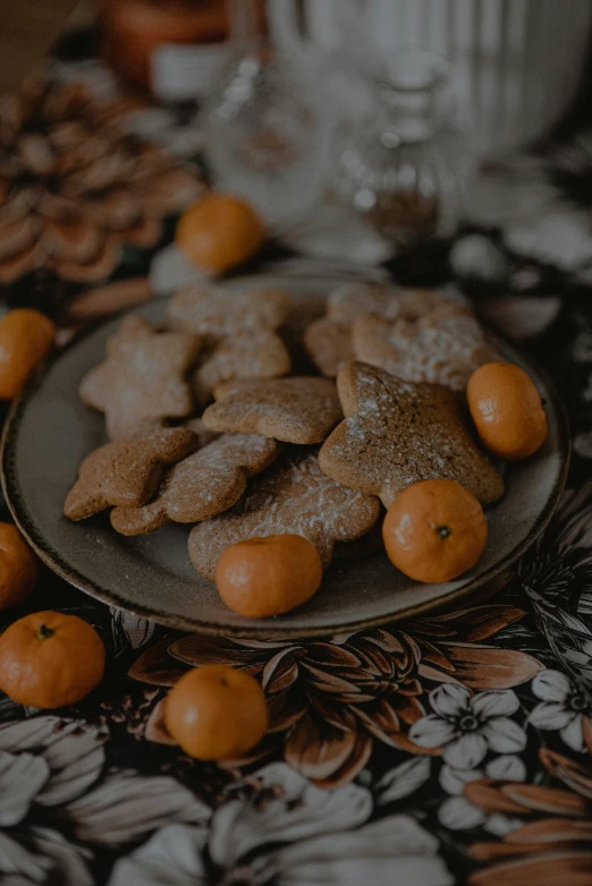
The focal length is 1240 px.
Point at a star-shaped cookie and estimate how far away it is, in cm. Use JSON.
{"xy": [287, 513], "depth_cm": 50.5}
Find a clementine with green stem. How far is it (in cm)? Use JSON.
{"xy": [434, 530], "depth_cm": 47.4}
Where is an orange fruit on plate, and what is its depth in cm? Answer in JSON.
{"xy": [269, 574], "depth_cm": 46.8}
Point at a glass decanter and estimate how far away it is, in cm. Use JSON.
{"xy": [407, 155], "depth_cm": 69.6}
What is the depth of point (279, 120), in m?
0.774
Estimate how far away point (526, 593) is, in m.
0.521
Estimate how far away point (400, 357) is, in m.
0.564
